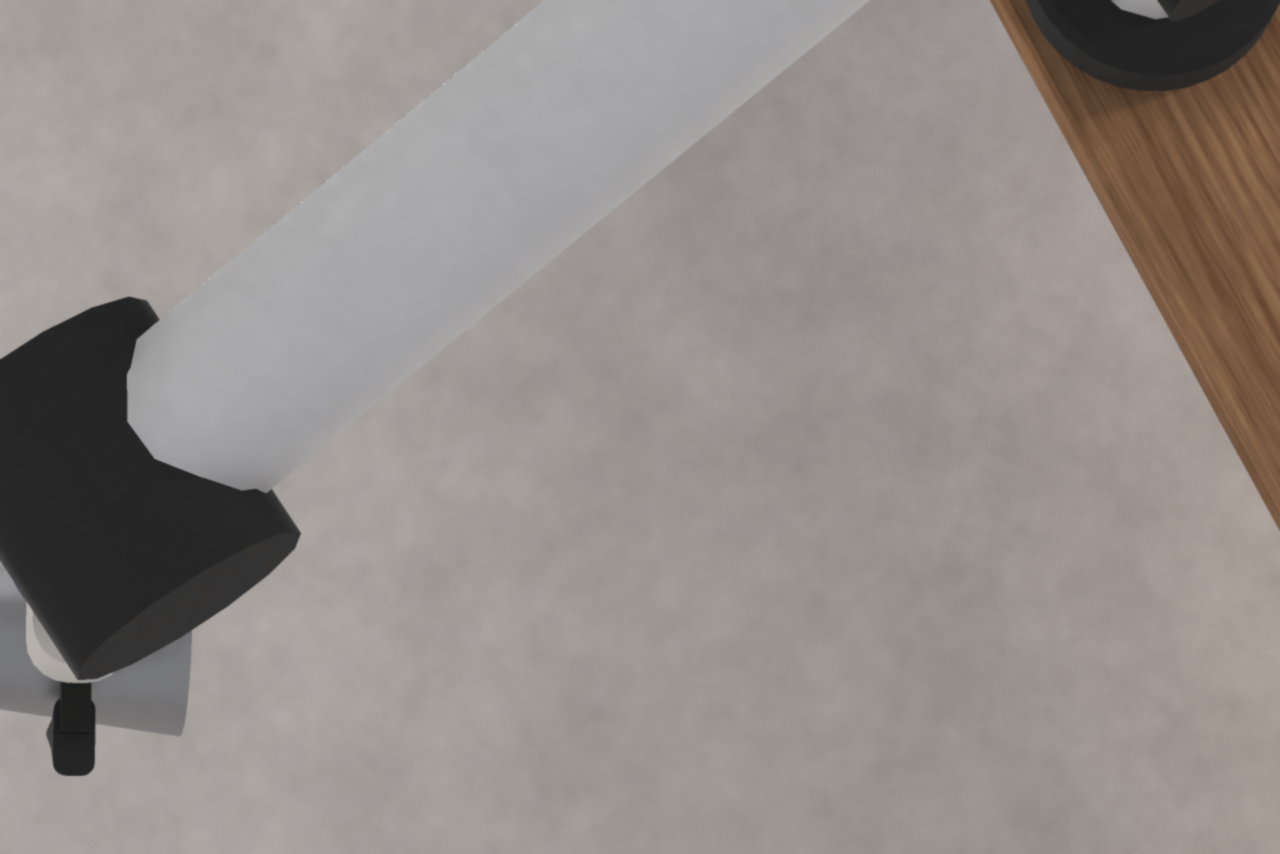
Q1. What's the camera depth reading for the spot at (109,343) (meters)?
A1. 1.31 m or so.

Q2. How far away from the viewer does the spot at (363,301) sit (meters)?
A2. 1.28 m or so.

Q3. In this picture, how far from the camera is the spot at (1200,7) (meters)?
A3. 1.62 m, roughly.

